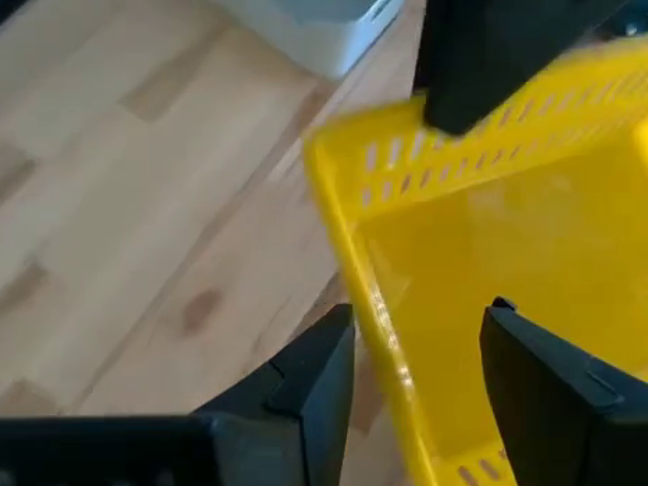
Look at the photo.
Which one is more distant from the lens: the point at <24, 346> or the point at <271, 81>? Answer: The point at <271, 81>
Which one is more distant from the lens: the point at <233, 257> or the point at <322, 451>? Answer: The point at <233, 257>
Which one is more distant from the lens: the point at <518, 345> or the point at <215, 235>? Answer: The point at <215, 235>
Looking at this photo, what's the depth of the point at <332, 443>? A rough figure will do. Answer: 8 centimeters
